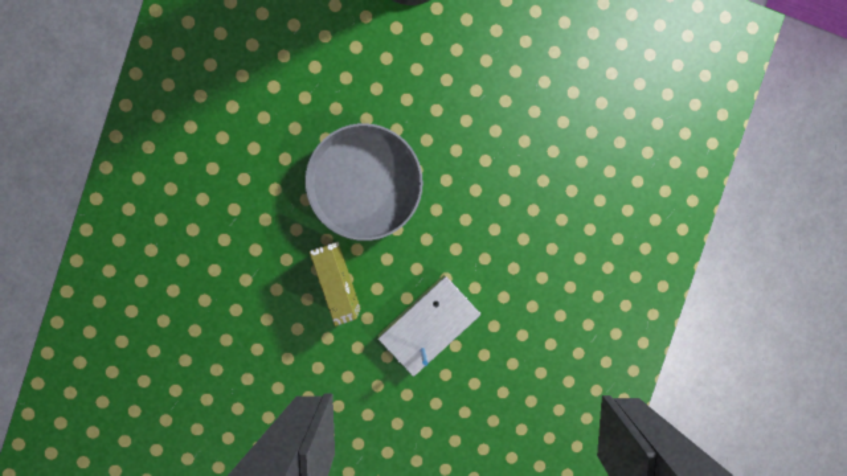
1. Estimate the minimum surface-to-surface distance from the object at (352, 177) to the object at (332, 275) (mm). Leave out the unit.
10
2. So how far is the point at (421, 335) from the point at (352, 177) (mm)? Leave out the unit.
173
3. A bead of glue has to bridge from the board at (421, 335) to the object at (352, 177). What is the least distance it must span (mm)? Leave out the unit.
68
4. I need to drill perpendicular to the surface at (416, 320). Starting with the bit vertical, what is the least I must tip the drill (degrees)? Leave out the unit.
0
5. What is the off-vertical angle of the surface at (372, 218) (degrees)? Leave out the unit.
90
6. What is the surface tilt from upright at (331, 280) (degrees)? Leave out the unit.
90
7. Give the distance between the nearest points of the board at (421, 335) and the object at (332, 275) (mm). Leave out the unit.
33
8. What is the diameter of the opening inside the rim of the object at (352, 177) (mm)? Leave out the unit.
107
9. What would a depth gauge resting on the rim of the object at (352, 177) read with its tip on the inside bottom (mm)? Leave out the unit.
23
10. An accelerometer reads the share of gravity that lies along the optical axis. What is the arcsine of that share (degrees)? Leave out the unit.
86
